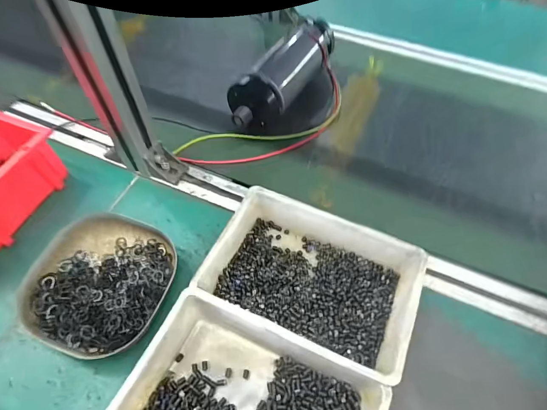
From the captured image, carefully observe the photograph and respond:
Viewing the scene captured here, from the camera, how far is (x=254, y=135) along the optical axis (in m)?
0.494

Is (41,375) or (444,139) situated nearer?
(41,375)

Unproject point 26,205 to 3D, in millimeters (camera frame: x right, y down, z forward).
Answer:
(-307, 0, 411)

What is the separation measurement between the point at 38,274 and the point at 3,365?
8.9 centimetres

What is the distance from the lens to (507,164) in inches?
19.18

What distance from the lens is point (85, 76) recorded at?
33.1cm

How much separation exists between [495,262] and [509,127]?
0.259 metres

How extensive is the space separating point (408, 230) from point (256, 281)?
0.686 feet

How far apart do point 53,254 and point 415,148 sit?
50.6 centimetres

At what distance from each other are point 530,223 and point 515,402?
226 mm

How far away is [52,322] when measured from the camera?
34.0 centimetres

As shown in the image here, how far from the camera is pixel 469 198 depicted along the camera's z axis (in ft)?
1.487

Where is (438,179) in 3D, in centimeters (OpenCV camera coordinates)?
(23.0, -3.5, 46.5)

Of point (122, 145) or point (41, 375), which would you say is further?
point (122, 145)

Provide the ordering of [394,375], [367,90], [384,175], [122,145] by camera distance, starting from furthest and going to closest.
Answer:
[367,90]
[384,175]
[122,145]
[394,375]

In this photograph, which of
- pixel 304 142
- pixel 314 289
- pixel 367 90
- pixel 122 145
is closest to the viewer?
pixel 314 289

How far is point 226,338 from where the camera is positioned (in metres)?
0.342

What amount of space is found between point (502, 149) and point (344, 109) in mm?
246

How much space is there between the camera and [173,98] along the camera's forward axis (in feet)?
1.573

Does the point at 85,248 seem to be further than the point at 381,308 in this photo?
Yes

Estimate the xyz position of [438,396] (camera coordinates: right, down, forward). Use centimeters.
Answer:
(16.1, 18.7, 32.3)

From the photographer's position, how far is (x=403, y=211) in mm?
432

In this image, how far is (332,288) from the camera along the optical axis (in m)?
0.363
